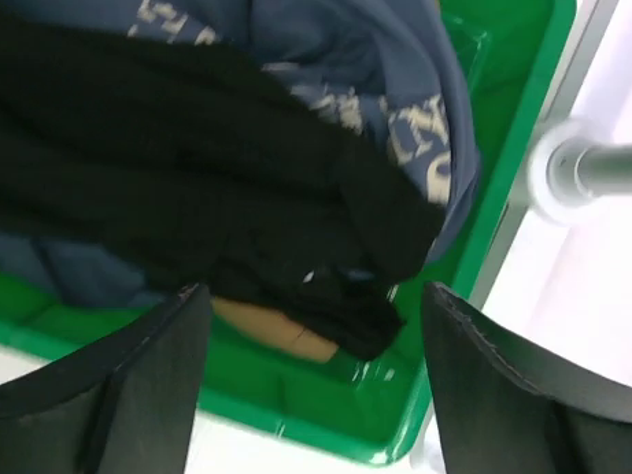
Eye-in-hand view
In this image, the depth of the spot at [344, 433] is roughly ten inches.
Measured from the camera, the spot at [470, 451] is four inches away.
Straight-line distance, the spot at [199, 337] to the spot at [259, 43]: five inches.
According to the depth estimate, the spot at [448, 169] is eight inches from the camera.
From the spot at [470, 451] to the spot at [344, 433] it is six inches.
